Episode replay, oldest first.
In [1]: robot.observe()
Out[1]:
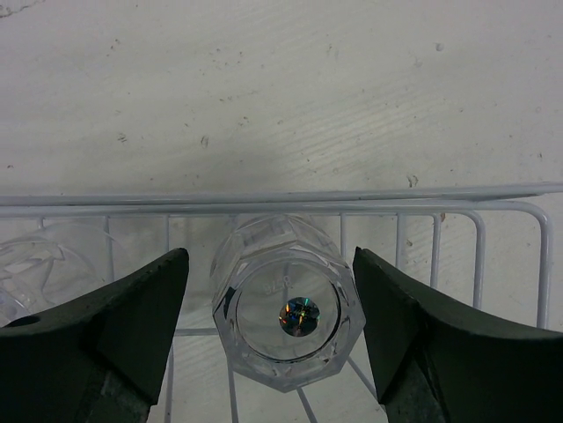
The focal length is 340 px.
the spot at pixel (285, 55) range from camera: 7.3 inches
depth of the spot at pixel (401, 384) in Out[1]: 3.6 inches
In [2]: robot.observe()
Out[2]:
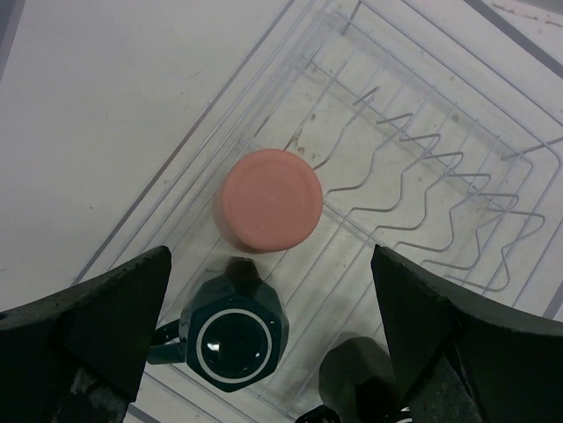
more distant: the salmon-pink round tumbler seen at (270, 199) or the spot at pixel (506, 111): the spot at pixel (506, 111)
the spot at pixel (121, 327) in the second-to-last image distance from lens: 3.4 inches
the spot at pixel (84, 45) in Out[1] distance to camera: 7.0 inches
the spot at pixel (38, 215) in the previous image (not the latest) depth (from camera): 7.4 inches
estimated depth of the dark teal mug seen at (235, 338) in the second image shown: 8.3 inches
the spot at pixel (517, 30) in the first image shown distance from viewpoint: 7.5 inches
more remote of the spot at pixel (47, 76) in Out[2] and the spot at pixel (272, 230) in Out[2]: the spot at pixel (47, 76) in Out[2]
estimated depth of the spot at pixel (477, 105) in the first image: 7.7 inches
